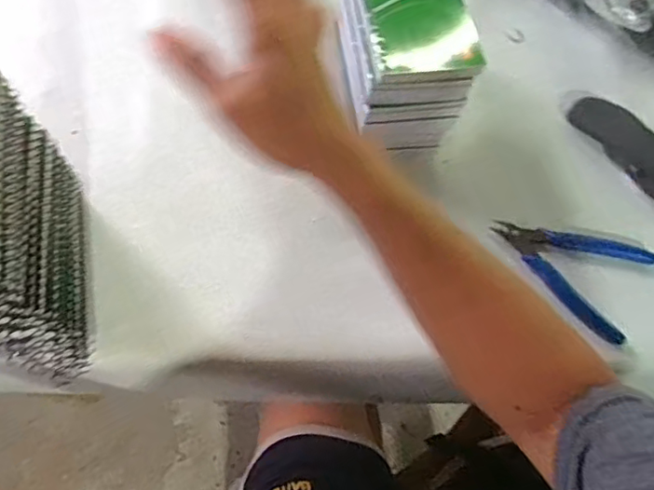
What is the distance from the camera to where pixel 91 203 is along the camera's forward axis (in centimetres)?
46.6

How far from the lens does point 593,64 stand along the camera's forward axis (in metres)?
0.574

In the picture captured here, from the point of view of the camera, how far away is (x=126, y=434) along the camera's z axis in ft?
3.649

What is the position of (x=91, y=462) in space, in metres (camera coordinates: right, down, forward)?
(-0.457, 0.421, 1.085)

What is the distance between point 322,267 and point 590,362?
194mm

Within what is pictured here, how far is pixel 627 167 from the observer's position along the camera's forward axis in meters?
0.515

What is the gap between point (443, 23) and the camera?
0.449 metres

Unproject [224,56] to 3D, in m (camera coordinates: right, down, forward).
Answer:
(-0.051, -0.093, 0.275)

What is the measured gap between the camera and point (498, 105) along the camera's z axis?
1.823 feet

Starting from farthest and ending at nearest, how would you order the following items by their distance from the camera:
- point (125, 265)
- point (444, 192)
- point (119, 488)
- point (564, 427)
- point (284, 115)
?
point (119, 488)
point (444, 192)
point (125, 265)
point (564, 427)
point (284, 115)

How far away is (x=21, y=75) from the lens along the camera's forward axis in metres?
0.501

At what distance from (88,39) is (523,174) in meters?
0.428

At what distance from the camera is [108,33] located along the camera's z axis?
0.528 metres

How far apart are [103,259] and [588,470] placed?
352mm

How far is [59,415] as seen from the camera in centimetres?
108.9

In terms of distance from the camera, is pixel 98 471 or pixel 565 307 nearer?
pixel 565 307

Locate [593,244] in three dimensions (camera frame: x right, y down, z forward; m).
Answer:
(0.212, -0.001, 0.488)

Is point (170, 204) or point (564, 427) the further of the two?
point (170, 204)

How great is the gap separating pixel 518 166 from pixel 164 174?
32.1cm

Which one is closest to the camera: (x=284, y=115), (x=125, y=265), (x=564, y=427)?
(x=284, y=115)

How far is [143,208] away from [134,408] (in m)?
0.779

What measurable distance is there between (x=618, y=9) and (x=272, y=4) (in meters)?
0.394

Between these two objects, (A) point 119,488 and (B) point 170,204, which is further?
(A) point 119,488
